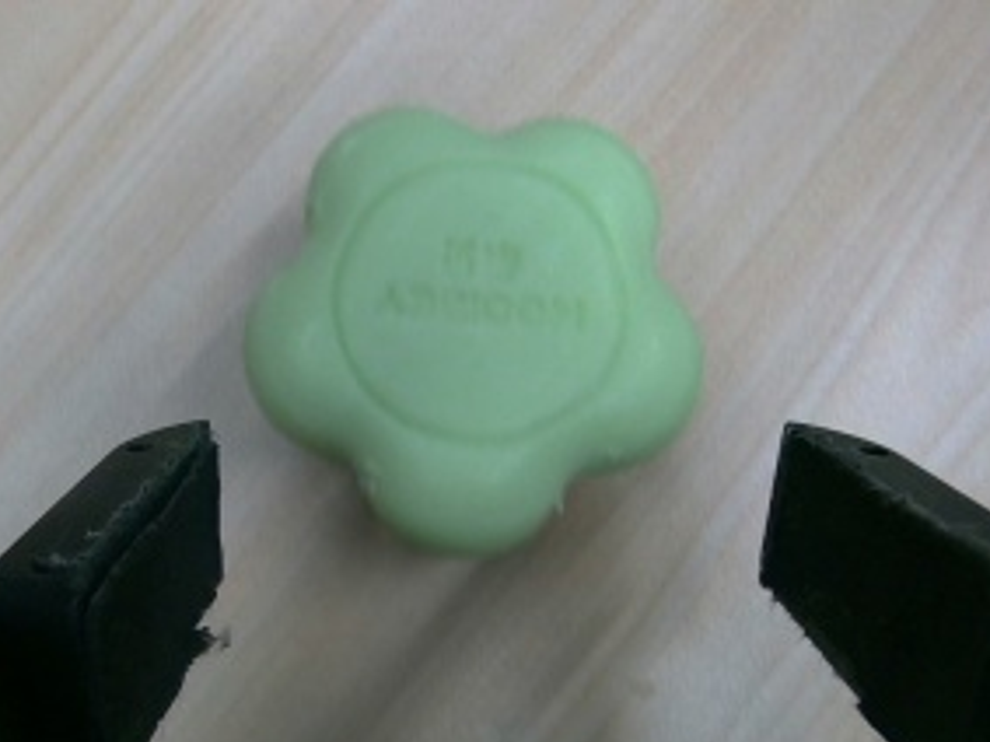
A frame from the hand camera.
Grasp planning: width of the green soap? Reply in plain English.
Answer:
Around 6.1 centimeters across.
